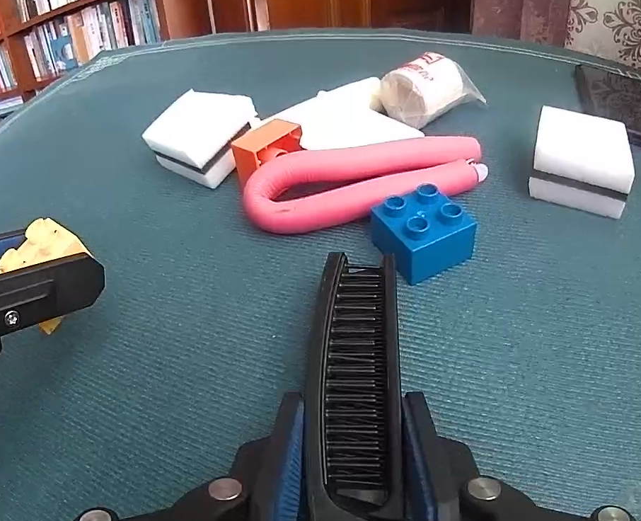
Out of the black phone @ 625,110 and the spot at pixel 573,166, which is closer in?
the spot at pixel 573,166
Camera distance of the blue brick @ 424,230?
approximately 15.6 cm
How far does the orange brick @ 268,149 lie from the point of view of this shot?
approximately 20.2 cm
What's the z-distance of the spot at pixel 335,31 from the camera?
approximately 46.8 cm
what is distance of the pink foam curler @ 356,187 to the camera
approximately 18.8 cm
The spot at pixel 28,69 vs the wrapped roll @ 424,88: is the first one nearer the camera?
no
Does the spot at pixel 133,434 lie beyond 6 cm of the camera?
yes
What's the range from the camera to the spot at pixel 215,382?
approximately 14.4 cm
